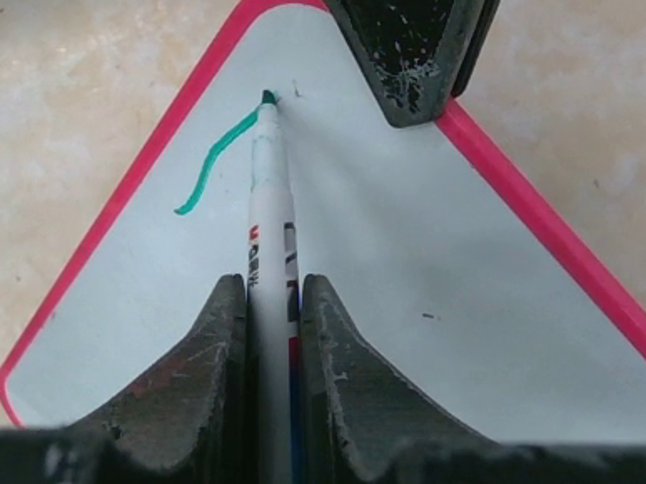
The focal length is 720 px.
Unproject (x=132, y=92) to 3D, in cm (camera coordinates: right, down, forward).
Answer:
(-10.6, -8.3, 39.4)

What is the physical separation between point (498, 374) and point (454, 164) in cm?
5.9

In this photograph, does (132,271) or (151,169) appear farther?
(132,271)

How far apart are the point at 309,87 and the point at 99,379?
17.1cm

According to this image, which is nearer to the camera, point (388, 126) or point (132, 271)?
point (388, 126)

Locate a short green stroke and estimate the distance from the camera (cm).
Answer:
(204,172), 20.5 cm

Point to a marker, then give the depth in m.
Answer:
[269, 186], 0.154 m

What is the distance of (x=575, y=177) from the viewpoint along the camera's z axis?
1.335ft

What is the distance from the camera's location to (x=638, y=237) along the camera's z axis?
1.337 ft

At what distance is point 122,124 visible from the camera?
394 millimetres

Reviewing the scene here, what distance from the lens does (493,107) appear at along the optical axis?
15.98 inches

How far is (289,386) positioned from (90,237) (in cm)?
15.5

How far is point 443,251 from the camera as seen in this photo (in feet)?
0.581

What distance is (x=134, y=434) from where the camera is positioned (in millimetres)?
68

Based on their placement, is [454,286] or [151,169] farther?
[151,169]

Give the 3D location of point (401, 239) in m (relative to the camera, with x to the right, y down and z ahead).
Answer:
(0.019, -0.001, 0.183)

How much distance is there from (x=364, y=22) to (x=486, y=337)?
86 mm

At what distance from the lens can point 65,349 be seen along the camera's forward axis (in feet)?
0.960

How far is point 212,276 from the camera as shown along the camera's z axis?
0.223 meters
